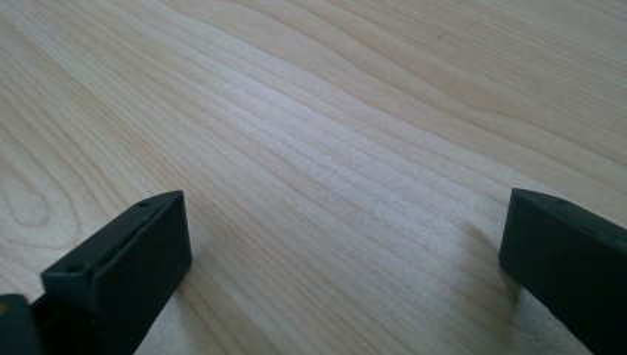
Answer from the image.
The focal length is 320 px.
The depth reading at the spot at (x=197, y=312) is 91 mm.
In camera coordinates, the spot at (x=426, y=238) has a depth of 100 mm.
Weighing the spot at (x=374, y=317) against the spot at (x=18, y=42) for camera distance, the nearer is the spot at (x=374, y=317).
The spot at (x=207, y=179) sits 109 mm from the camera.
